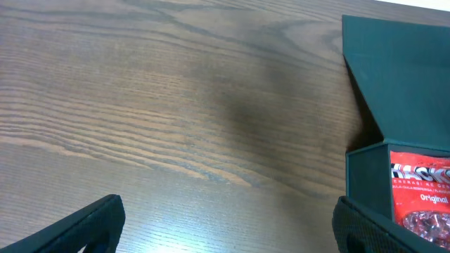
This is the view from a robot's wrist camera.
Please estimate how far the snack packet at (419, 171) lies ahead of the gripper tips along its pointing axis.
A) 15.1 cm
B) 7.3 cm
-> A
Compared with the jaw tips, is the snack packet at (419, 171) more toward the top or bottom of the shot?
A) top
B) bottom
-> A
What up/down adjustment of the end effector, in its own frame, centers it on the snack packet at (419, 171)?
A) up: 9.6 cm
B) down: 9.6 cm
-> B
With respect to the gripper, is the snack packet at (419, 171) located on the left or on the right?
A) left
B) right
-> B
